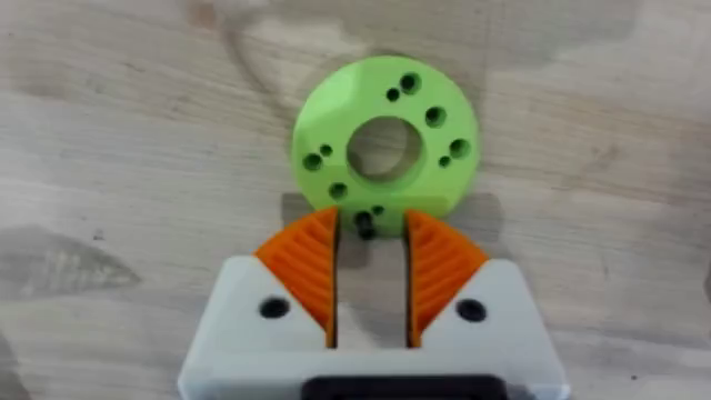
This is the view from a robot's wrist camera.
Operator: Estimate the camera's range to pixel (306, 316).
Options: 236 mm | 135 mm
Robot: 135 mm
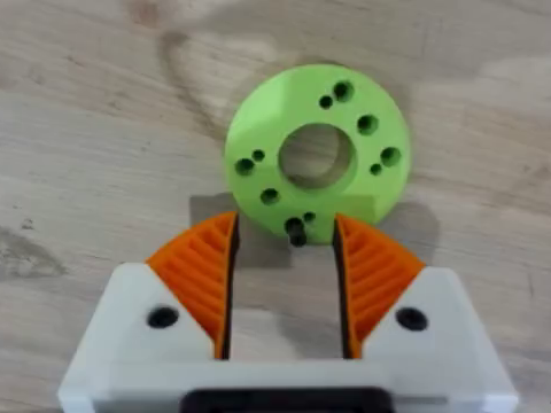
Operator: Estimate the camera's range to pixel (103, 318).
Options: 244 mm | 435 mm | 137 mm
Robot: 137 mm
